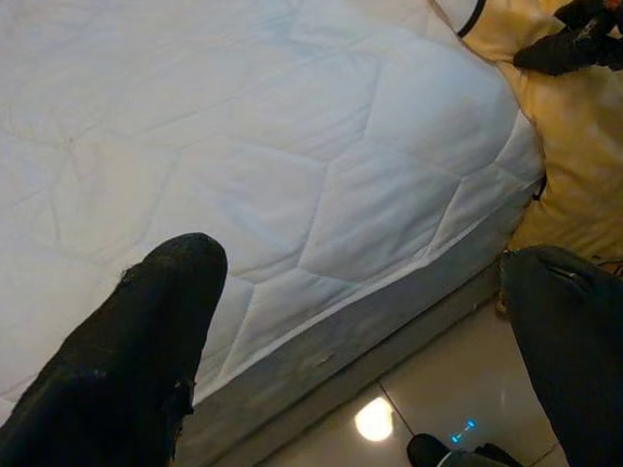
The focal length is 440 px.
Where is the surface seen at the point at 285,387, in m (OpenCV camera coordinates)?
(-0.028, 0.171, 0.495)

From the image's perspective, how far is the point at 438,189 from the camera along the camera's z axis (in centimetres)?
36.8

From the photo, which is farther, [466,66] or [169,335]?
[466,66]

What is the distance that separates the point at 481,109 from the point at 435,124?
44 mm

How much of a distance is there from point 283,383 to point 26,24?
479 millimetres

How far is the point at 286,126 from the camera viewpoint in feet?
1.182

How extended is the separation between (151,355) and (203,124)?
1.102ft

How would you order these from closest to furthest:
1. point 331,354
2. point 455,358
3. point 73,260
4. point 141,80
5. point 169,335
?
point 169,335
point 73,260
point 141,80
point 331,354
point 455,358

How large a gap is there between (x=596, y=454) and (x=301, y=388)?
502 mm

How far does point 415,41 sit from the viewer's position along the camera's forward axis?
14.57 inches

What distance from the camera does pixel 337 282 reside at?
0.373 meters

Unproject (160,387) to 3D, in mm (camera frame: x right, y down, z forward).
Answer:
(-23, 24, 70)

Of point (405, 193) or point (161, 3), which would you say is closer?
point (405, 193)

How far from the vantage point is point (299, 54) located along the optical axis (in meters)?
0.386

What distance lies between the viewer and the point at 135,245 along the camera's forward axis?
34.4 cm

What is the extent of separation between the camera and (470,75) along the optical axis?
36.0 cm

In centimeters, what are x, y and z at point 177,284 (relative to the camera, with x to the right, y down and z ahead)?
(-2.3, 0.9, 7.7)

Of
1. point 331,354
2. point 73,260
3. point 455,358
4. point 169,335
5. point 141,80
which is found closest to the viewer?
point 169,335

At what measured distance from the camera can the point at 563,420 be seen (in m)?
0.073

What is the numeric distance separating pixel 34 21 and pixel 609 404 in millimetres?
601

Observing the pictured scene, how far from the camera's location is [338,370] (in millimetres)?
576

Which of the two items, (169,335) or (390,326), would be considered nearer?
(169,335)

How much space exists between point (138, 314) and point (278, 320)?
305 millimetres
